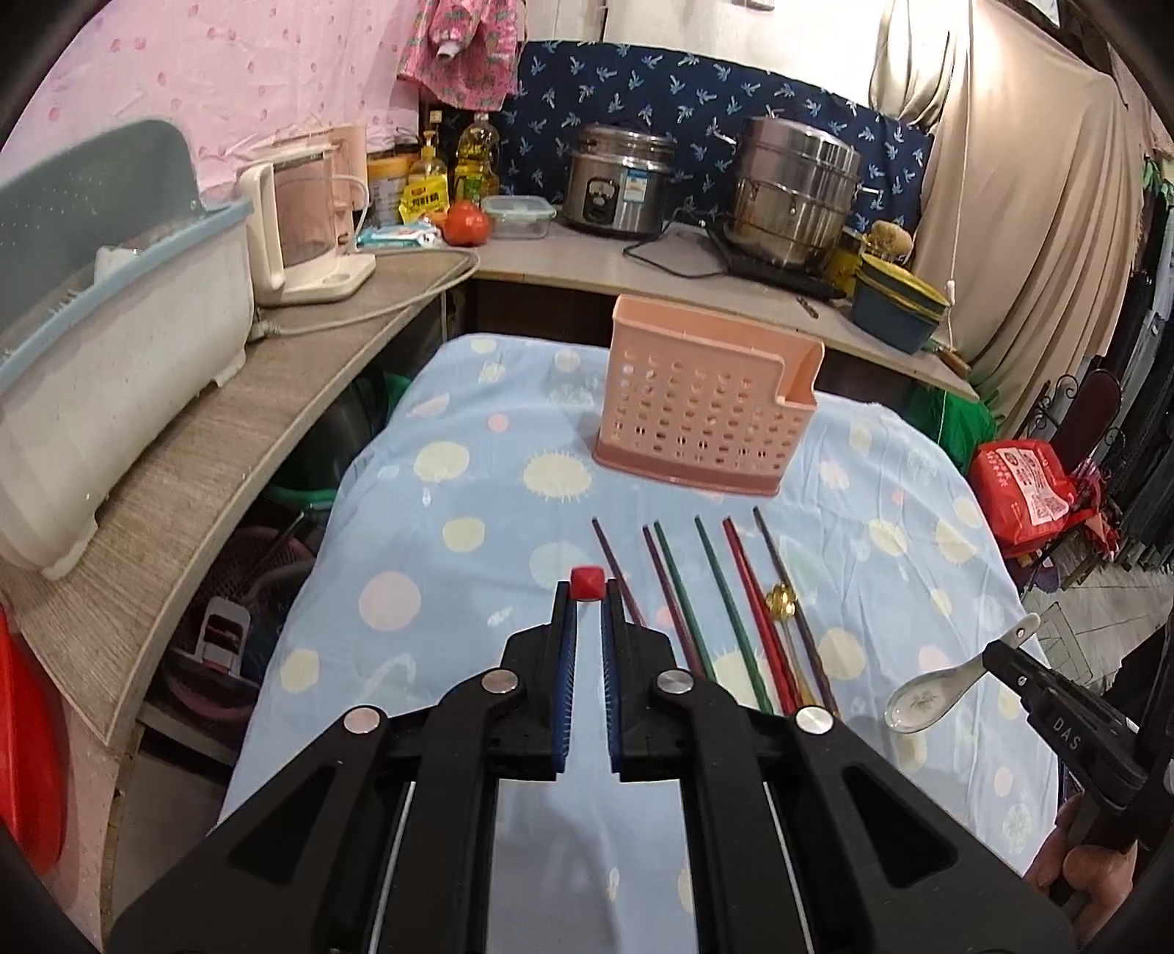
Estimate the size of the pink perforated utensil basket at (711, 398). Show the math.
Real size ≈ 15.9 cm
Edges: (689, 485), (723, 315)
Size in pixels = √((723 - 689)² + (485 - 315)²) = 173 px
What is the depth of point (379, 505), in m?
0.356
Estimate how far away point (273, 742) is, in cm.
19.8
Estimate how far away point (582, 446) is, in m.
0.442
